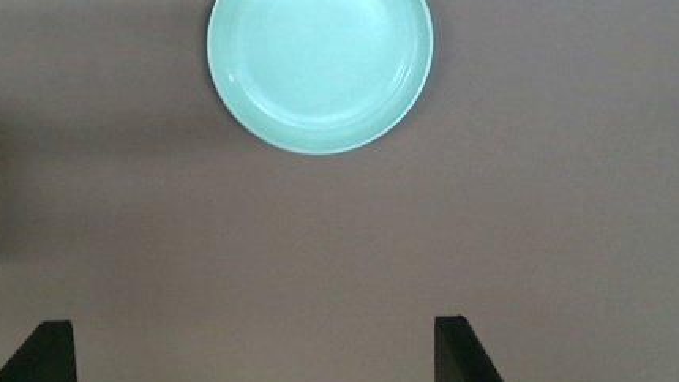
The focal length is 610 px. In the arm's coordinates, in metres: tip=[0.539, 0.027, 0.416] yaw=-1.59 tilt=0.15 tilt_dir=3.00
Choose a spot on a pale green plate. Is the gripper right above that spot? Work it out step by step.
Pale green plate: at (321, 43)
Going straight down, the gripper lands at: (297, 36)
Gap right in the image ≈ 0.022 m
Gap up in the image ≈ -0.008 m
Image right, in the arm's axes = (cos(yaw), sin(yaw)) = (cos(-1.59), sin(-1.59)) = (-0.019, -1.000)
Image up, in the arm's axes = (-sin(yaw), cos(yaw)) = (1.000, -0.019)
Move = gap right × image right + gap up × image up = 0.022 × (-0.019, -1.000) + (-0.008) × (1.000, -0.019) = (-0.008, -0.022) m
Goal = tip + move = (0.539, 0.027) + (-0.008, -0.022) = (0.531, 0.005) m
Length of the move = √((-0.008)² + (-0.022)²) = 0.023 m
Lined up (within 0.02 m)? 0.023 ≥ 0.02, so no
